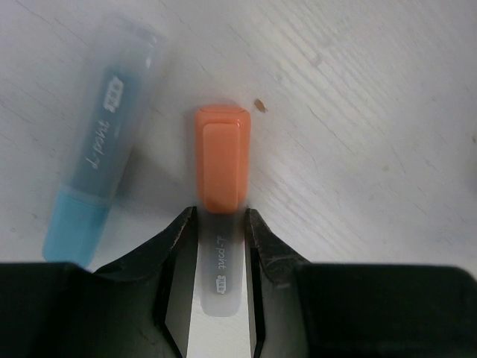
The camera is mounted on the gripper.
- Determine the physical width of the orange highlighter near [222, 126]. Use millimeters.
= 21
